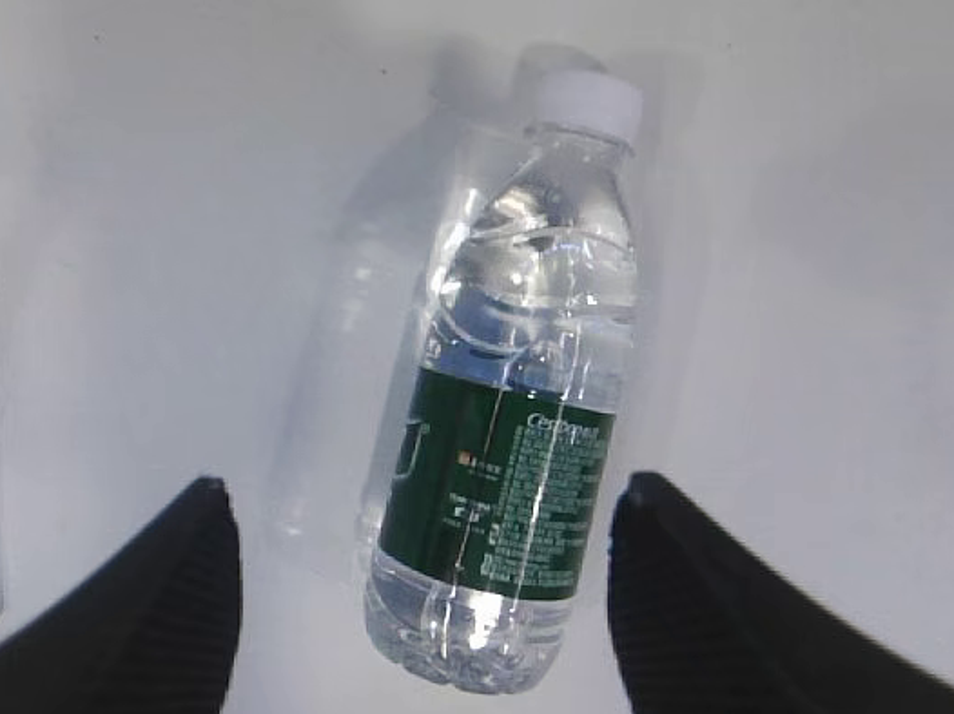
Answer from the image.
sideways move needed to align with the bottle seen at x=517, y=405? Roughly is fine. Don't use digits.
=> one inch right
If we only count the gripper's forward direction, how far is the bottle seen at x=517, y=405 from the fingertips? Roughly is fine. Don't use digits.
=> four inches
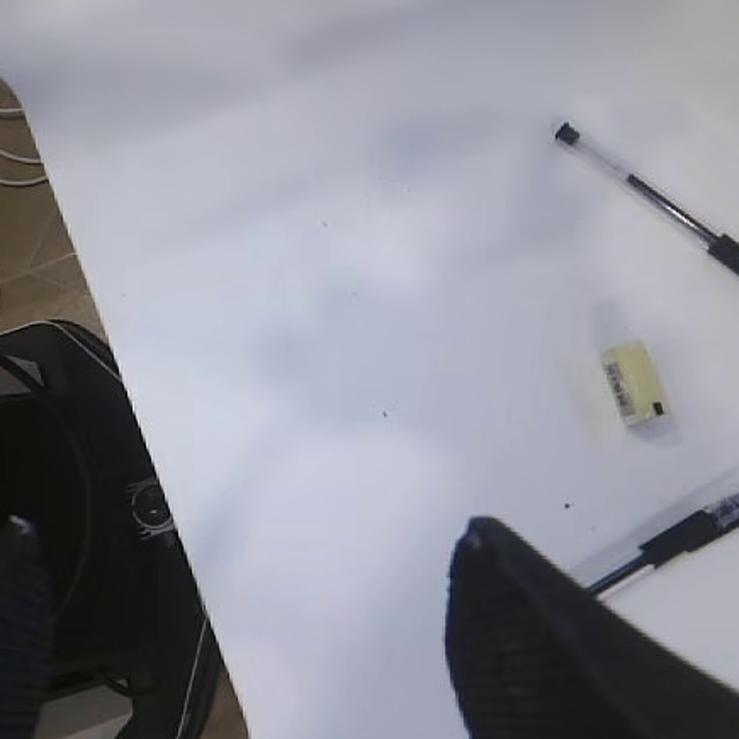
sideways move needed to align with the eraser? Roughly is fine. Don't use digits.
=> six inches right
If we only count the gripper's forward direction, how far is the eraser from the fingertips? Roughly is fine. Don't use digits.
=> eight inches
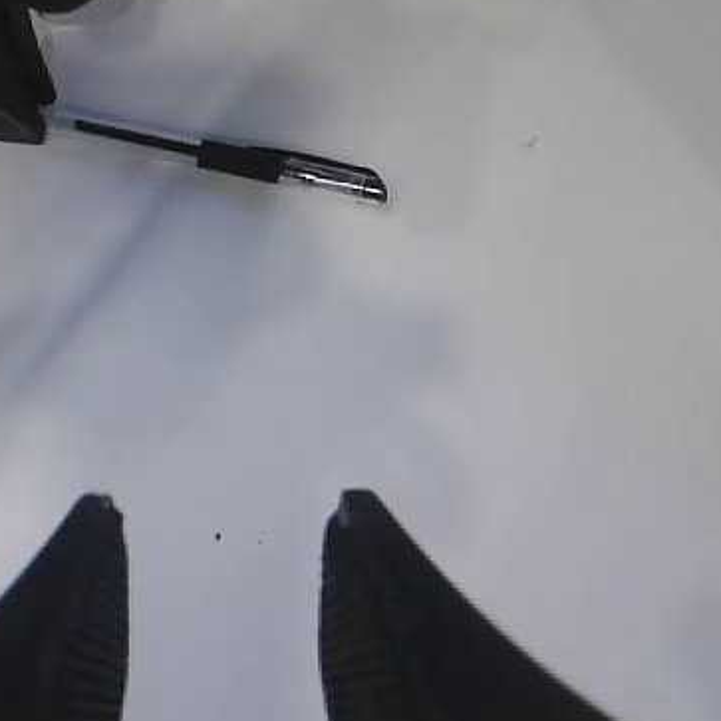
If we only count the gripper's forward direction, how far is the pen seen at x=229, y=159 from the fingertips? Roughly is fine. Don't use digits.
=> nine inches
